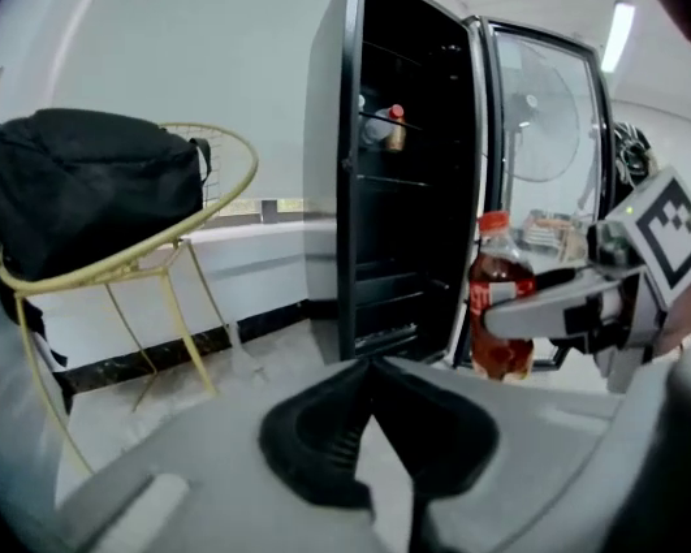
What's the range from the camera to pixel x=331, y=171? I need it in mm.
341 millimetres

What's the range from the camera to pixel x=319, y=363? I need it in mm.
627 millimetres

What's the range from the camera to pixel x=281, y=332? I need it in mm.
774 millimetres

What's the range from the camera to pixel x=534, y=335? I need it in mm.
101 millimetres

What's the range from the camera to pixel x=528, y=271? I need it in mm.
129 millimetres

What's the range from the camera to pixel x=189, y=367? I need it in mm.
546 millimetres

